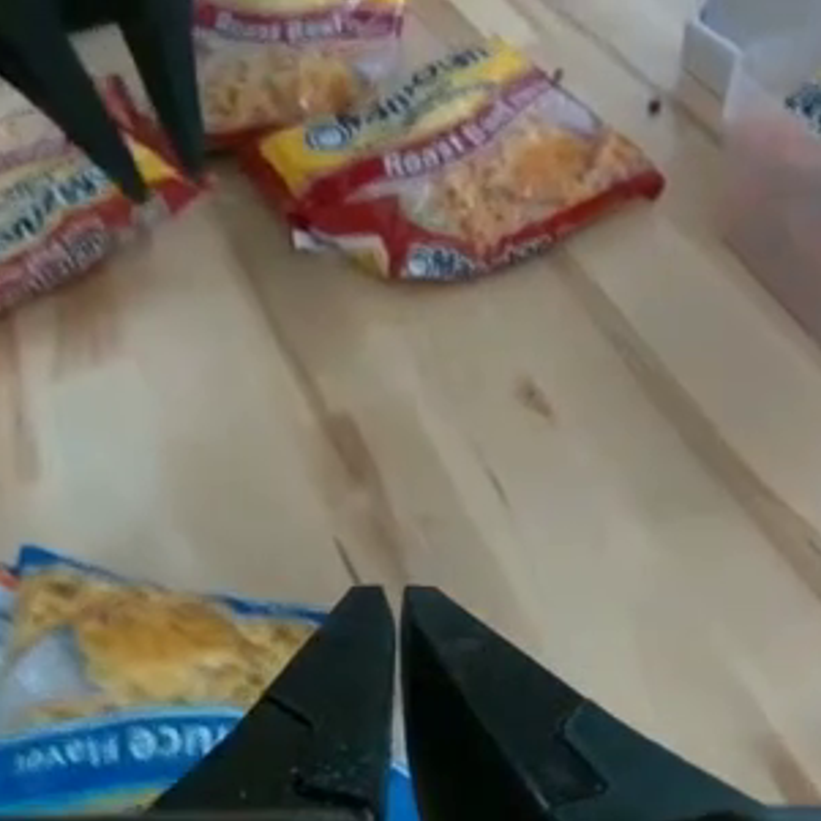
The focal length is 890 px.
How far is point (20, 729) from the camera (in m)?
0.204
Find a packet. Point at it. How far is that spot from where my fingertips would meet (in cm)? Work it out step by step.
Where the fingertips would meet: at (414, 641), depth ≈ 10.9 cm
Packet: at (435, 184), depth ≈ 34.8 cm
Forward = object depth - fingertip depth = 34.8 - 10.9 = 23.9 cm
Right of the fingertips ≈ 3.1 cm
Down from the fingertips ≈ -13.8 cm
Distance = sqrt(forward^2 + right^2 + down^2) = sqrt(23.9^2 + 3.1^2 + (-13.8)^2) = 27.8 cm
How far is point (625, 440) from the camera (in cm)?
29.4
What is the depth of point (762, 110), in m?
0.300
